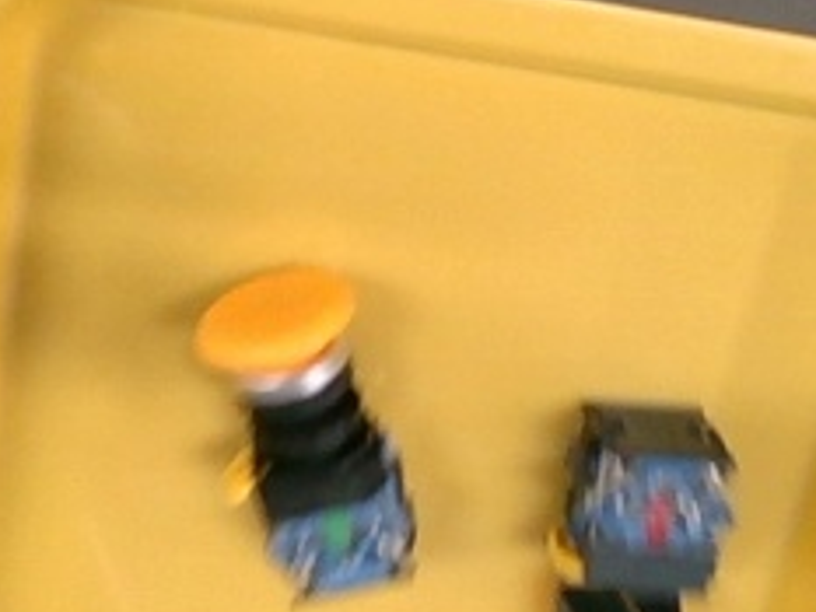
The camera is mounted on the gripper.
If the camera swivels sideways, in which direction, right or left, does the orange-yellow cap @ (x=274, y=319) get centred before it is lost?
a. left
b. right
a

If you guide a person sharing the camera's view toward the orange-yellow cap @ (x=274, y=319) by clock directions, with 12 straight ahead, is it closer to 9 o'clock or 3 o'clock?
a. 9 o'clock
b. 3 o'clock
a

